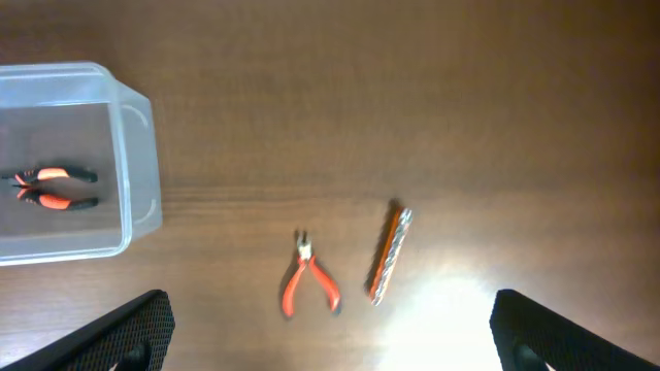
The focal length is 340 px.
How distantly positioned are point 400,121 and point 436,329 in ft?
0.893

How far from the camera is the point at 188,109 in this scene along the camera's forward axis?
0.414 meters

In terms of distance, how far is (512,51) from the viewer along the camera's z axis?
420mm

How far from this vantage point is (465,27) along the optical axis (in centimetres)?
41.8

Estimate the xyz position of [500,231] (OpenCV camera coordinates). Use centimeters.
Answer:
(22.3, 6.0, 42.9)

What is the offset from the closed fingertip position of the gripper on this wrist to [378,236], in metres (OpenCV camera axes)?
(0.066, 0.031, 0.330)

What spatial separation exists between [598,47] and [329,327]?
0.496 meters

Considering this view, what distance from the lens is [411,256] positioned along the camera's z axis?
1.402 ft

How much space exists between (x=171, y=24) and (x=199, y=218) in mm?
244

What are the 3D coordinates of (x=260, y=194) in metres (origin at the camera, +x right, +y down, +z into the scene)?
(-0.083, 0.012, 0.420)

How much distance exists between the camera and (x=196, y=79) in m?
0.413

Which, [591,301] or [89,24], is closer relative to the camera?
[89,24]

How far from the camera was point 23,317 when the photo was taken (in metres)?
0.419

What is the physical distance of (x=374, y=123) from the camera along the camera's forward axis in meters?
0.420

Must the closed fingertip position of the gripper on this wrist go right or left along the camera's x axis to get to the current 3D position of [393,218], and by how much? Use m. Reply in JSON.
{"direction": "right", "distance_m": 0.084}

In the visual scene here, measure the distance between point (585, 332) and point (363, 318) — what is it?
1.274ft

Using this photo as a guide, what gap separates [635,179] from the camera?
430 mm

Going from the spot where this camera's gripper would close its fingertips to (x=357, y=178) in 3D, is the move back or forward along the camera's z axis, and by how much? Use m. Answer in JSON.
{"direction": "forward", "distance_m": 0.327}

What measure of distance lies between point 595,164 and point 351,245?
0.333m

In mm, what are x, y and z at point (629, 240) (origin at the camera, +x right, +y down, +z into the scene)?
(395, 73, 433)

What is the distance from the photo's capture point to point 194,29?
41.1 cm

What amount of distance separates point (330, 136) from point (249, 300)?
0.232 metres

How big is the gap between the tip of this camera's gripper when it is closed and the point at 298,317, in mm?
361
